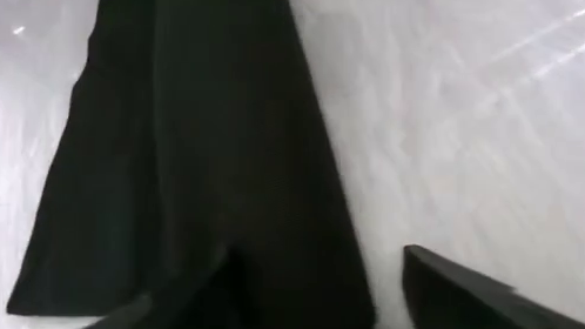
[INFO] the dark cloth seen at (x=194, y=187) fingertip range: 2.2 in.
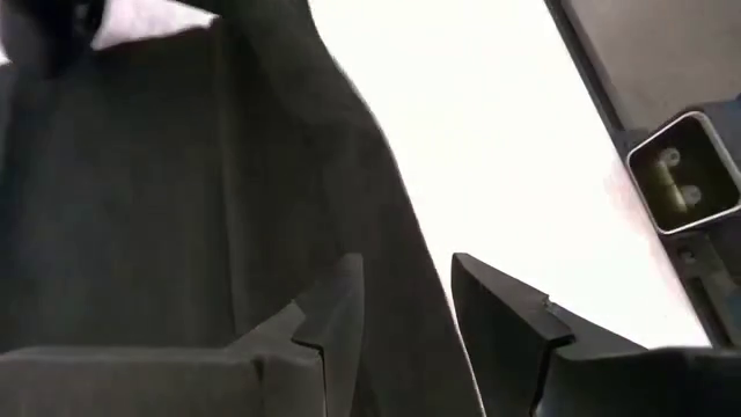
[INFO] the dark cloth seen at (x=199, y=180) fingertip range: 5.2 in.
